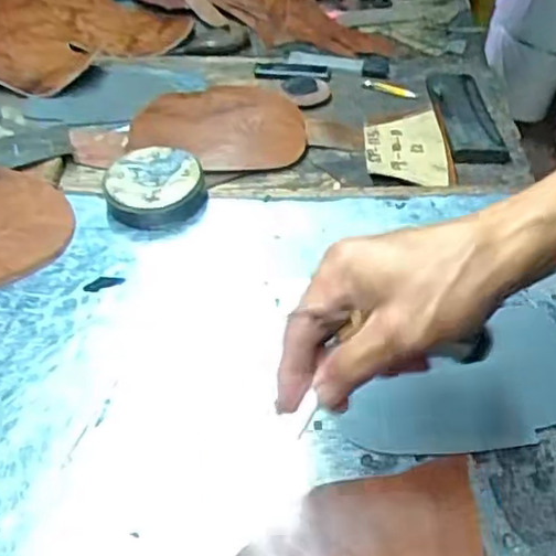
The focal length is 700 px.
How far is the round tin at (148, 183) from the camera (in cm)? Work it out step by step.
Edges: (102, 188), (207, 188)
True span ≈ 8.4 cm
Span in the image = 207 − 102 = 105 px
Distance from the camera = focal length × true span ÷ span in the image = 700 × 8.4 ÷ 105 = 56.0 cm
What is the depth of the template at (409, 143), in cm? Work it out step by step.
Edges: (364, 151), (449, 151)
True span ≈ 8.0 cm
Span in the image = 449 − 364 = 85 px
Distance from the camera = focal length × true span ÷ span in the image = 700 × 8.0 ÷ 85 = 65.9 cm
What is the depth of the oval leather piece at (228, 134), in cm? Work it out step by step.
Edges: (129, 129), (306, 129)
True span ≈ 16.7 cm
Span in the image = 306 − 129 = 177 px
Distance from the camera = focal length × true span ÷ span in the image = 700 × 16.7 ÷ 177 = 66.0 cm
